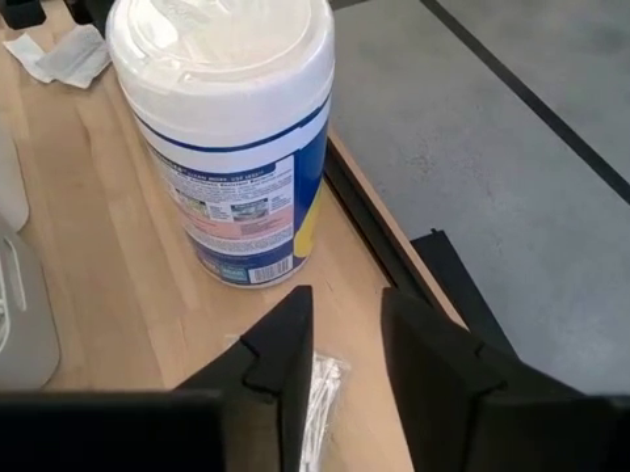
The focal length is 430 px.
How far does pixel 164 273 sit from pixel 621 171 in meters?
1.732

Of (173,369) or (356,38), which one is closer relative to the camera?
(173,369)

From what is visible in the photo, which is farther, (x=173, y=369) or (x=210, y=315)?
(x=210, y=315)

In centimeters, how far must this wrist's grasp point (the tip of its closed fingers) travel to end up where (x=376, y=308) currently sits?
24.7

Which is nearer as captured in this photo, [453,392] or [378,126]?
[453,392]

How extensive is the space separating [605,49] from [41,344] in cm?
232.6

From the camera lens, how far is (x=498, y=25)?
190.3 centimetres

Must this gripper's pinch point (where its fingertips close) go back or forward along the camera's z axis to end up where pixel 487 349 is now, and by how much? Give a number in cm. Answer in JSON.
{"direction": "back", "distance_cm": 3.7}

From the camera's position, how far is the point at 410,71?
68.23 inches

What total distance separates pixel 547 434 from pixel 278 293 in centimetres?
31.2

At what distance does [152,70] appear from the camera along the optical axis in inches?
6.87

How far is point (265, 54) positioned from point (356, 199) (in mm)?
220

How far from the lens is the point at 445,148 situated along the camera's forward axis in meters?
1.542

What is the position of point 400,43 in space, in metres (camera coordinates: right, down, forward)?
(0.367, -0.821, 1.812)

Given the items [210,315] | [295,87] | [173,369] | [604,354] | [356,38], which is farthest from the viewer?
[356,38]

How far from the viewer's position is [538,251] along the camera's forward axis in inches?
53.75

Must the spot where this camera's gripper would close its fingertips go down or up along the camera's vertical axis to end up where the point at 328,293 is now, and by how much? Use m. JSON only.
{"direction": "down", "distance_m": 0.029}

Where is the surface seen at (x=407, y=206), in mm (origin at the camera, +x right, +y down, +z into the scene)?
(307, -98, 1419)

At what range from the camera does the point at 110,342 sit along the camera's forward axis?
32.5cm

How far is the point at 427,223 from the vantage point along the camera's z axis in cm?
139.2

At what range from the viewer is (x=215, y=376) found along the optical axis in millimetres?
61

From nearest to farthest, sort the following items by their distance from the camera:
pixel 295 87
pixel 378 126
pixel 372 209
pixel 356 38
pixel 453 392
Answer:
pixel 453 392
pixel 295 87
pixel 372 209
pixel 378 126
pixel 356 38

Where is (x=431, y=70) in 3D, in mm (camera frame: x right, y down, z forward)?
(476, -681, 1743)

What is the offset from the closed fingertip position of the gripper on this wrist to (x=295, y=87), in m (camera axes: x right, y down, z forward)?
(-0.018, -0.083, 0.077)

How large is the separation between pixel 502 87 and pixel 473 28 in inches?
14.60

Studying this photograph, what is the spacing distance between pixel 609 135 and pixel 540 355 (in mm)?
965

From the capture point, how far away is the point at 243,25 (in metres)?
0.187
